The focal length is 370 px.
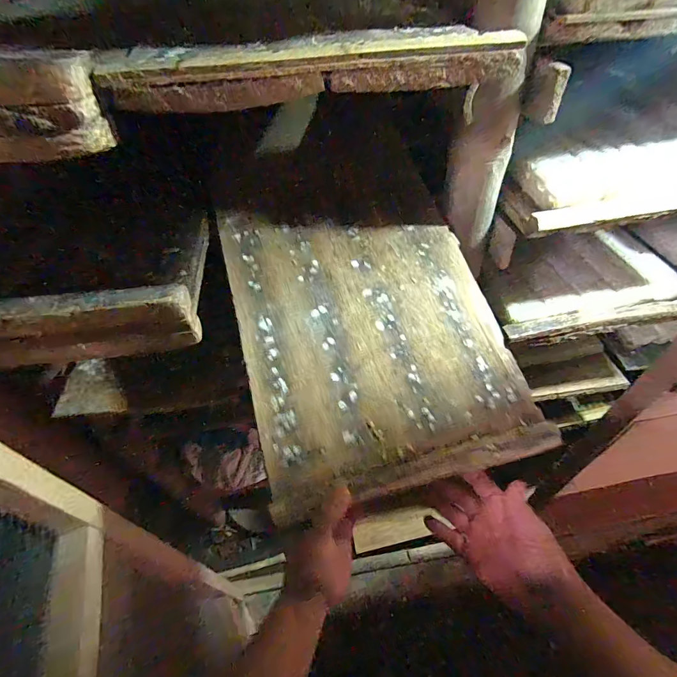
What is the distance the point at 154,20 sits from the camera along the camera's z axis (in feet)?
2.34

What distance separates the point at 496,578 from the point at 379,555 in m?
0.12

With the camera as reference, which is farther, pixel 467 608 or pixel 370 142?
pixel 370 142

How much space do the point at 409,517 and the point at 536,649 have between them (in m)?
0.16

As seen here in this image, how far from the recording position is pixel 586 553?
1.61 metres

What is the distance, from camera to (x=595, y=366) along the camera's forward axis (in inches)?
31.13

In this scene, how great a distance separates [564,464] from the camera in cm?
91.8

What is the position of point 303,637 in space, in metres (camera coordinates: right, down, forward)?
(-0.034, 0.295, 0.365)

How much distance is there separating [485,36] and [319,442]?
15.33 inches

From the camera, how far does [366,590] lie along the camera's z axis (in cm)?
40.4

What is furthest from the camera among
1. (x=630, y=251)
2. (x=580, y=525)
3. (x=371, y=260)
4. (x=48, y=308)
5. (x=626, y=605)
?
(x=580, y=525)

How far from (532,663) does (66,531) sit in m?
0.53

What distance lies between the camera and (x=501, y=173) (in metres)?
0.48

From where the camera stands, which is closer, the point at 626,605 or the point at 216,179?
the point at 216,179

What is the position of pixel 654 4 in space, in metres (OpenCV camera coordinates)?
(0.320, -0.338, 0.375)

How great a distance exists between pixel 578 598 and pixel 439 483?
16.1cm

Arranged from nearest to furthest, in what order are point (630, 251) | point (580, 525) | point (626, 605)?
1. point (630, 251)
2. point (626, 605)
3. point (580, 525)

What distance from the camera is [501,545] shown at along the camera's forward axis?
1.303 feet

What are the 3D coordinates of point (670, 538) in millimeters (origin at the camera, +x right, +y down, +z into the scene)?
(1305, 788, 1455)

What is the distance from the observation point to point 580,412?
910 millimetres

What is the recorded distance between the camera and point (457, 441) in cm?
40.7

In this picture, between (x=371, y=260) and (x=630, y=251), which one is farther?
(x=630, y=251)

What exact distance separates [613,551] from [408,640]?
1.73 metres
